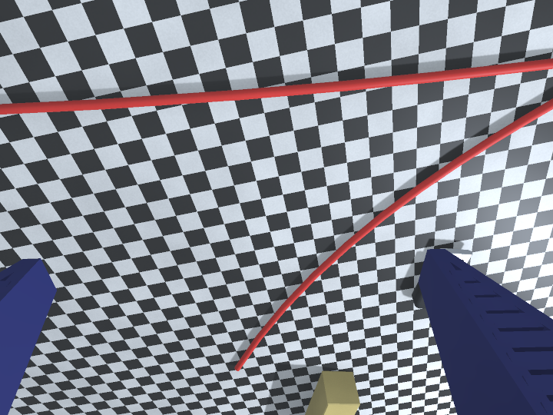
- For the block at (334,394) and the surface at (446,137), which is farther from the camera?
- the block at (334,394)
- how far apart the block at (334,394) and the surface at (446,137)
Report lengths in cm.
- 20.3 cm
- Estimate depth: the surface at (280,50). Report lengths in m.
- 0.165 m
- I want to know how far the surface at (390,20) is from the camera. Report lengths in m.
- 0.161 m
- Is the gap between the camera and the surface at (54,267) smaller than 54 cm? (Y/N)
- Y
